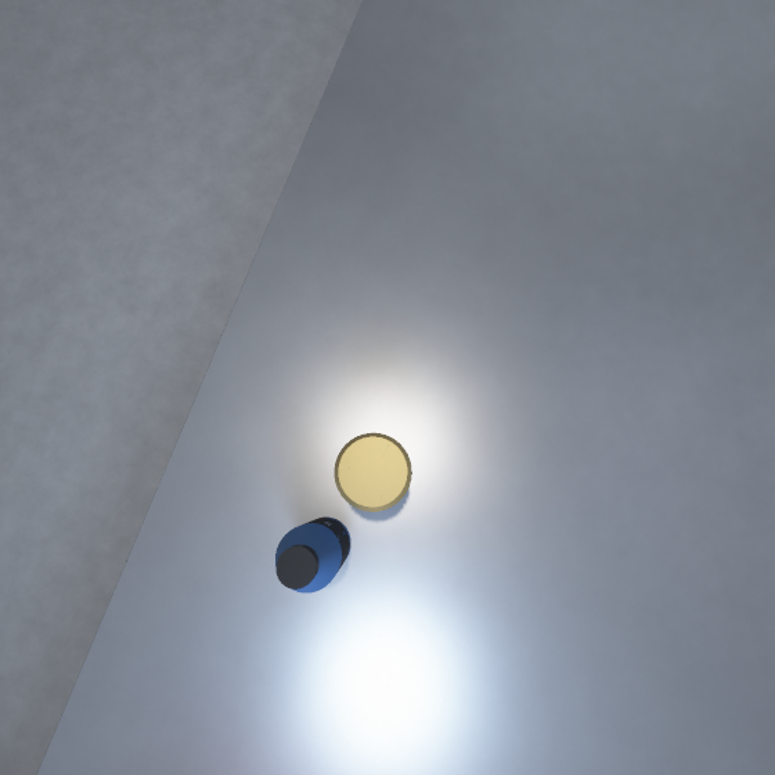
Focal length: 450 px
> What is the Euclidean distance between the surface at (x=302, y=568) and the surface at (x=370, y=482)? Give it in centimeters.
Approximately 8.4 centimetres.
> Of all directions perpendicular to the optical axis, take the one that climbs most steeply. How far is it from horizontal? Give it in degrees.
Approximately 13°.
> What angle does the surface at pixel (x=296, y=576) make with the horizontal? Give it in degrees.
Approximately 0°.
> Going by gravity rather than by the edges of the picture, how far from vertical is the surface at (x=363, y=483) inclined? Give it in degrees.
Approximately 90°.
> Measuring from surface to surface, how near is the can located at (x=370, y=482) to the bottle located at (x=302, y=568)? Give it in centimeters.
Approximately 3.0 centimetres.
